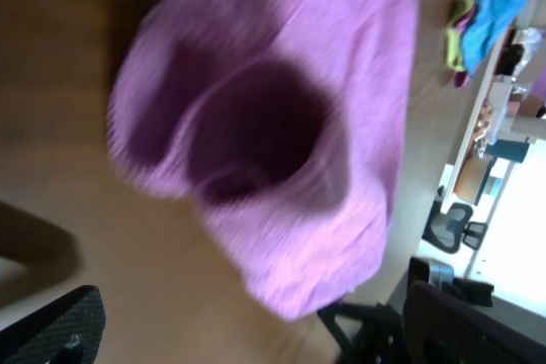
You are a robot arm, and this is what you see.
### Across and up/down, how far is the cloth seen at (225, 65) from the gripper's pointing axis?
left by 0.6 centimetres, then up by 5.9 centimetres

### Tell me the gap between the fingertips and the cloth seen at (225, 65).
7.4 centimetres

